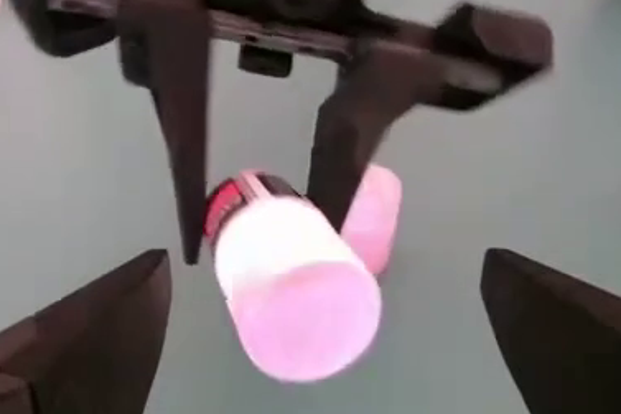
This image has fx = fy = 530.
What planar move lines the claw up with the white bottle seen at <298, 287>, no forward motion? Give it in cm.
0.5 centimeters left, 0.3 centimeters down.
